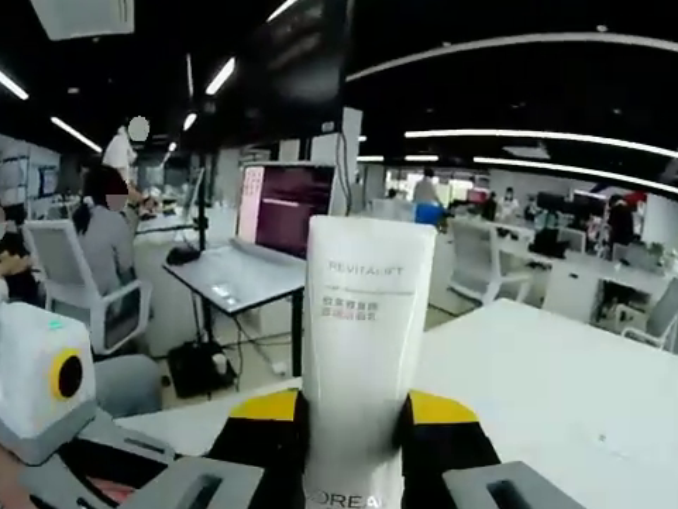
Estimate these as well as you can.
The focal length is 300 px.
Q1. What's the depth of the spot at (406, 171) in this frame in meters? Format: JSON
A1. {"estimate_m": 4.95}

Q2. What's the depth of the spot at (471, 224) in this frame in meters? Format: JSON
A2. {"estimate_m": 1.82}

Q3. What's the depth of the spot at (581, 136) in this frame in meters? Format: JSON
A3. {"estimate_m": 3.20}

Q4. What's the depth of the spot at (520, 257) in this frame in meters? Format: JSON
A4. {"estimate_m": 2.04}

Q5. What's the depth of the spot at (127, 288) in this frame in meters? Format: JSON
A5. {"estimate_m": 1.05}

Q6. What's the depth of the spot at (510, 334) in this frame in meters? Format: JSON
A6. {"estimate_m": 0.68}

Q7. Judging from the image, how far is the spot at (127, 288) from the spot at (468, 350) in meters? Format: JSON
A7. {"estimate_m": 1.29}

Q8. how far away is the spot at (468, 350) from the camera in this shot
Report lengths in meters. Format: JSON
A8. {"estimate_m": 0.61}

